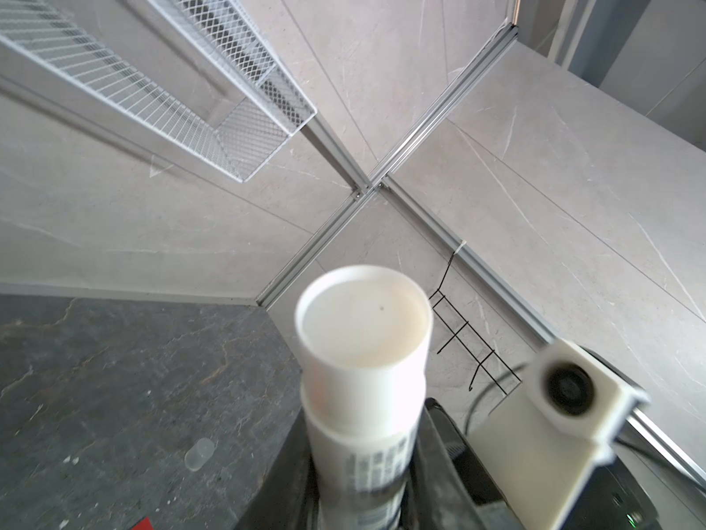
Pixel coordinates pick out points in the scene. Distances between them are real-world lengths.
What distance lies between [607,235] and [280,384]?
29.65 inches

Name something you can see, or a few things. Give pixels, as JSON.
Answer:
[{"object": "small clear cap", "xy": [199, 453]}]

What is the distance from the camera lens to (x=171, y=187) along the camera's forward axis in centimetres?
45.5

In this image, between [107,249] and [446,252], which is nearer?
[107,249]

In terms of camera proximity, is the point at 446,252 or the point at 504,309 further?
the point at 446,252

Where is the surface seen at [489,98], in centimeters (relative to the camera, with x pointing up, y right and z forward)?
(40.3, 35.4, 73.3)

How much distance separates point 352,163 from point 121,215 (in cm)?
42.7

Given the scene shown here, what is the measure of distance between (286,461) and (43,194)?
0.467 meters

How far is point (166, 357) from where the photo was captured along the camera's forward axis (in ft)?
1.587

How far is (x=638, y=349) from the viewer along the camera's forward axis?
0.559m

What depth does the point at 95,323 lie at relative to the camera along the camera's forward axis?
435 mm

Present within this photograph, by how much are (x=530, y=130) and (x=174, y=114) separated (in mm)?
735

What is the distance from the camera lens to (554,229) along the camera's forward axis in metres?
0.639

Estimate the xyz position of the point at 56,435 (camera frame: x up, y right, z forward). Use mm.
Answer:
(-163, -303, 322)

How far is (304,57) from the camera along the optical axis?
17.43 inches

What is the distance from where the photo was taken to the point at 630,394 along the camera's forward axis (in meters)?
0.114

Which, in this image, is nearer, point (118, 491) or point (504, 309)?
point (118, 491)

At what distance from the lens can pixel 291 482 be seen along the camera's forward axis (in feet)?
0.228
